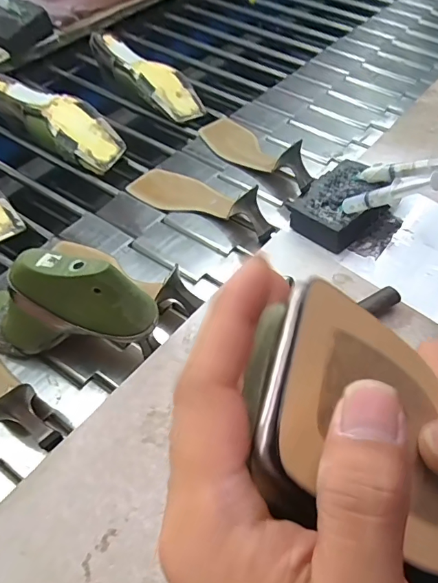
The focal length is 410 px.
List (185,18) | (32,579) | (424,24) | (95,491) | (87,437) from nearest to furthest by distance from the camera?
(32,579) < (95,491) < (87,437) < (424,24) < (185,18)

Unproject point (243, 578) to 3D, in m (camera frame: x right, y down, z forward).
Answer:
(0.005, 0.069, 0.085)

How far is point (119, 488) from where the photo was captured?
352mm

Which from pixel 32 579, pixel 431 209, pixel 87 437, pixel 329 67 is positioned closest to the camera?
pixel 32 579

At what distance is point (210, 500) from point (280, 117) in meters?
0.842

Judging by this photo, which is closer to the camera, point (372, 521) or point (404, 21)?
point (372, 521)

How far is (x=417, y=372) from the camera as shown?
156 mm

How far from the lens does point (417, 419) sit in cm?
14.5

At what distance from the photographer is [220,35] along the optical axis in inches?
44.00

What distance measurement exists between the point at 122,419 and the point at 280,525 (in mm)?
325

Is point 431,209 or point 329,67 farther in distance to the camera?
point 329,67

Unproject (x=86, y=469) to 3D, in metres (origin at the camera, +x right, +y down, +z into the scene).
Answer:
(-0.114, 0.166, 0.372)

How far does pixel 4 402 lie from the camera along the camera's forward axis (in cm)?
43.9

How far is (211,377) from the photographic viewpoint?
0.113 m

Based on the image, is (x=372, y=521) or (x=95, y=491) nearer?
(x=372, y=521)

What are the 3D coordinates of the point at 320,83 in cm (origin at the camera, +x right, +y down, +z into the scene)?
(22.2, -38.7, 91.9)

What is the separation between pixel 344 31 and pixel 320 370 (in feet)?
3.768

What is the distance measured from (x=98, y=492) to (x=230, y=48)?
3.206ft

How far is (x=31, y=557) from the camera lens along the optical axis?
323 millimetres

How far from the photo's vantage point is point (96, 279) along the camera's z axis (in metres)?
0.414

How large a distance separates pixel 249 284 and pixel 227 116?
802 mm

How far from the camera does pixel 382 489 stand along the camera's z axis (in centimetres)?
8.2

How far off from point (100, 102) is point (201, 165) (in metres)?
0.326
